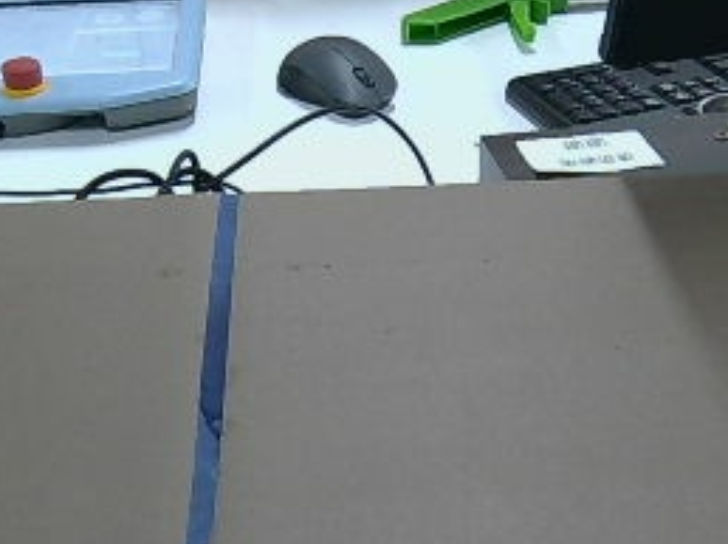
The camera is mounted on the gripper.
distance from camera to point 704,401: 0.53 m
point 503,235 camera depth: 0.65 m
depth to point 675,266: 0.62 m
point 269,249 range from camera: 0.64 m
